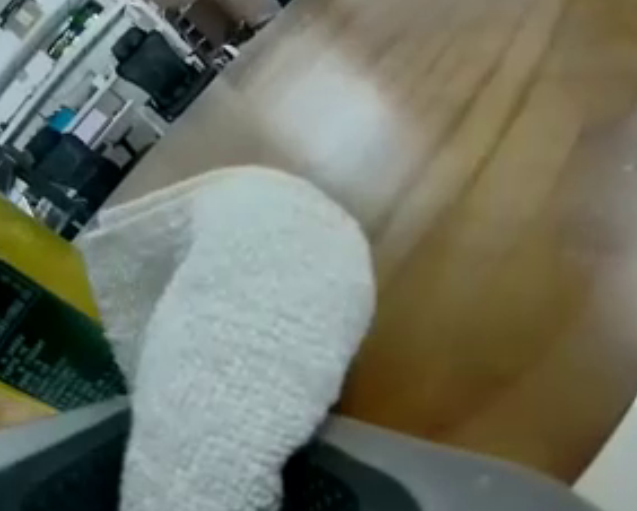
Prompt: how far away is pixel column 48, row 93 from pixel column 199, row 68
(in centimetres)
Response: 148.9

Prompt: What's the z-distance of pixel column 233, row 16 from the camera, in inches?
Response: 176.0

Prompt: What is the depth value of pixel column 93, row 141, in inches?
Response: 87.7

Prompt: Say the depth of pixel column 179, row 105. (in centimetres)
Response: 228.1

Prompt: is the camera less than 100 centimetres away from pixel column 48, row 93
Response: No.

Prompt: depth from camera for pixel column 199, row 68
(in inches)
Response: 95.6

